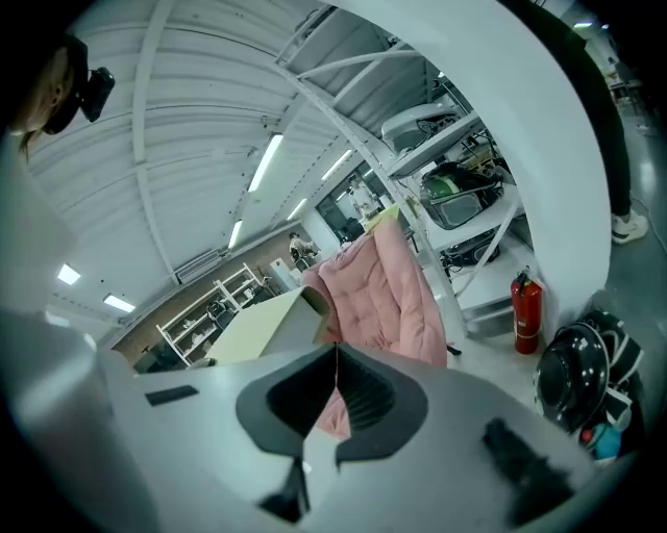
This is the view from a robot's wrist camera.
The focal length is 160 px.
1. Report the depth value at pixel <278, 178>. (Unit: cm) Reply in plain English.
The distance from the camera to pixel <278, 178> is 363.2 cm.
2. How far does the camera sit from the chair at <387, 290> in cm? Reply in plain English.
The chair at <387, 290> has a depth from the camera of 68.4 cm.
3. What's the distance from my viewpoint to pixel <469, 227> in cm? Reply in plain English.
The depth of pixel <469, 227> is 60.9 cm.
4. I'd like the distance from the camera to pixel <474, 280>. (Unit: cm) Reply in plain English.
Relative to the camera, pixel <474, 280> sits at a depth of 84.9 cm.
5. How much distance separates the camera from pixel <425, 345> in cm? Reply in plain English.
In this image, the depth of pixel <425, 345> is roughly 34.4 cm.
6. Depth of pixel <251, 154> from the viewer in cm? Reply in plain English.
Pixel <251, 154> has a depth from the camera of 184.4 cm.
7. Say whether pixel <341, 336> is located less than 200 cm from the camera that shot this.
yes
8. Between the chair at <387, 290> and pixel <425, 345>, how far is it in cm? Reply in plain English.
The Euclidean distance from pixel <425, 345> to the chair at <387, 290> measures 35.1 cm.
